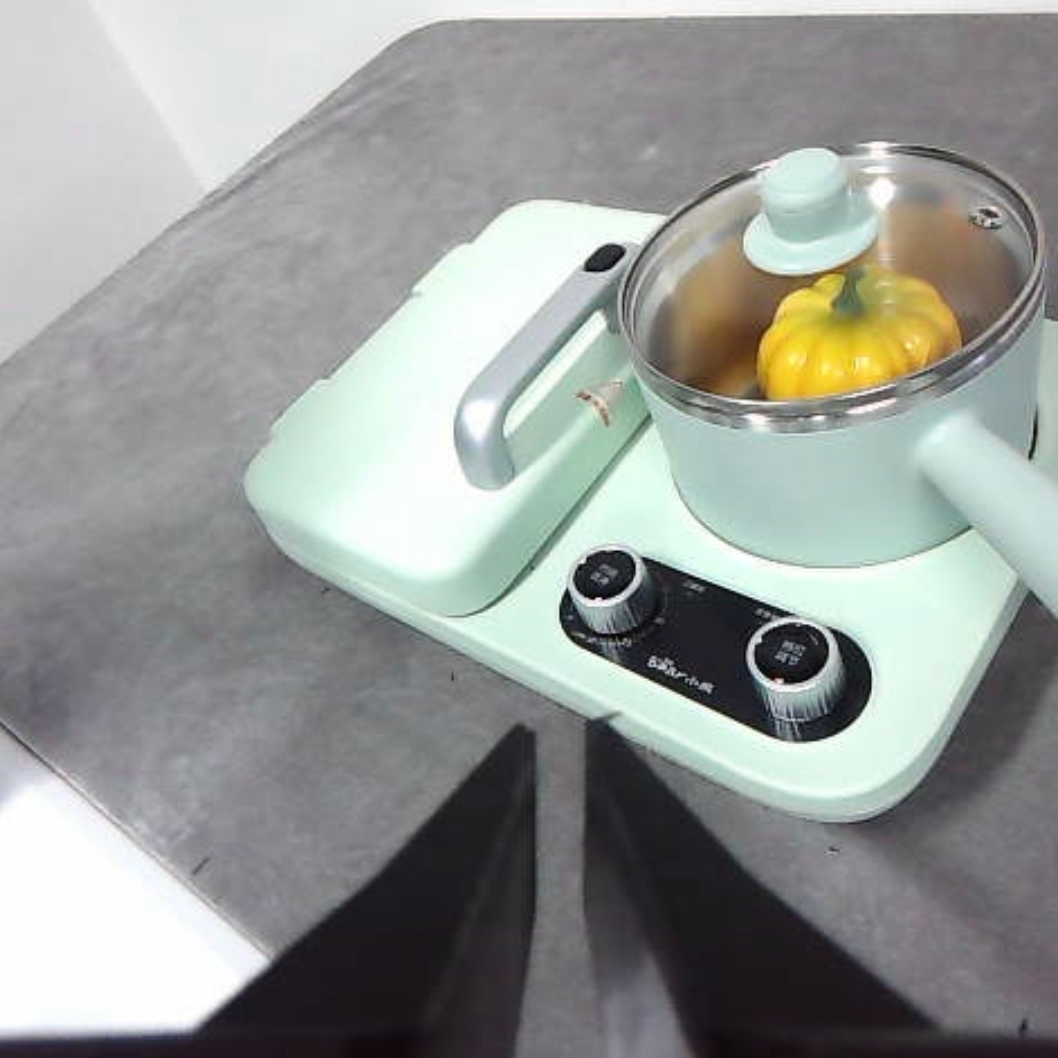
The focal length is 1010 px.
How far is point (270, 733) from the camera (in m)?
0.51
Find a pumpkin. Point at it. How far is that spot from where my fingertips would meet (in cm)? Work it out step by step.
Where the fingertips would meet: pixel (562, 759), depth ≈ 12.3 cm
Pumpkin: pixel (859, 333), depth ≈ 41.0 cm
Ahead = object depth − fingertip depth = 41.0 − 12.3 = 28.7 cm
Right of the fingertips ≈ 12.2 cm
Down from the fingertips ≈ -10.3 cm
Distance = √(ahead² + right² + down²) = √(28.7² + 12.2² + (-10.3)²) = 32.8 cm
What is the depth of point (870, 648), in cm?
37.4
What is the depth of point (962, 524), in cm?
39.0
